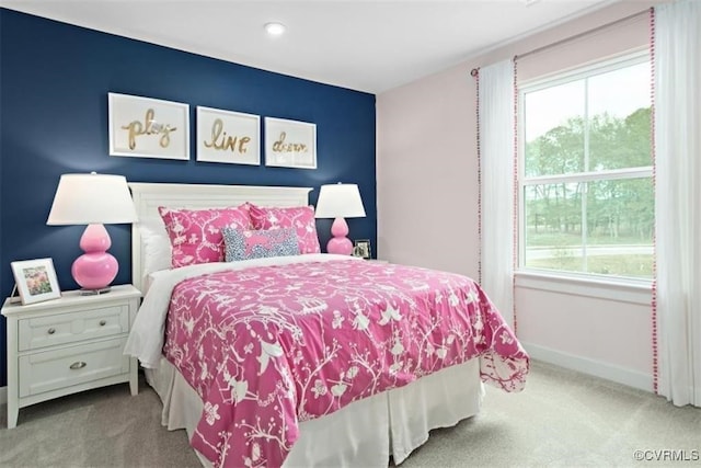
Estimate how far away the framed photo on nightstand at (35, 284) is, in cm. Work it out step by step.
Opposite edges: (30, 259), (40, 302)
True span ≈ 26.1 cm
Span in pixels = √((40 - 30)² + (302 - 259)²) = 44 px
Focal length ≈ 400 px
Distance = focal length · true span / span in pixels = 400 · 26.1 / 44 = 237.3 cm
